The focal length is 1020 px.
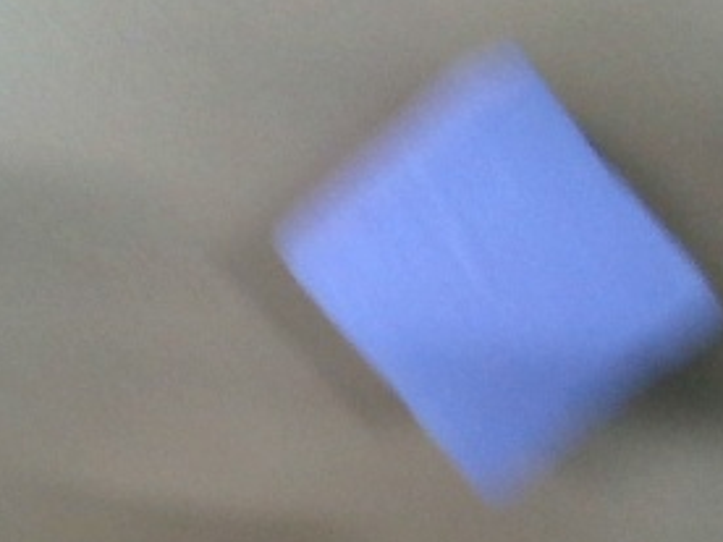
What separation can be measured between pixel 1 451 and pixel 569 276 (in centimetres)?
15.0

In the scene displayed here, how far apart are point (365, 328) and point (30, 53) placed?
0.367ft

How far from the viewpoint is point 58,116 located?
0.244 m

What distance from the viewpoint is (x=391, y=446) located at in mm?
255

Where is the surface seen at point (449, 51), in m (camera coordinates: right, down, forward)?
(0.020, -0.051, 0.247)

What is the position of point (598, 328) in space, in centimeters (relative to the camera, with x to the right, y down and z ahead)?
(4.4, 1.1, 19.3)

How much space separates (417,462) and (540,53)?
10.3cm

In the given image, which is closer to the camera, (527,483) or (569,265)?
(569,265)

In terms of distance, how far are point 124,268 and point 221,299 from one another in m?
0.025

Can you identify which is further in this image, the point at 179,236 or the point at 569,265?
the point at 179,236

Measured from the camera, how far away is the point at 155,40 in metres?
0.244

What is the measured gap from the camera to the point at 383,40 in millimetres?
246

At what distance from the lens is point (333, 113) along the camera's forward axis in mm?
247

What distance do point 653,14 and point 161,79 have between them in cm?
11.6

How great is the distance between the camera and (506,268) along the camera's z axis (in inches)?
7.54

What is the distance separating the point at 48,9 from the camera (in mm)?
242

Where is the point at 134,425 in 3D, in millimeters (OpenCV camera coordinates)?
(-57, 39, 252)

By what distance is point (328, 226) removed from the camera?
19.0 centimetres

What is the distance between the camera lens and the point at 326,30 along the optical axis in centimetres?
24.5

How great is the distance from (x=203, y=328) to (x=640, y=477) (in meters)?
0.118

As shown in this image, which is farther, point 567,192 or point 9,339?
point 9,339
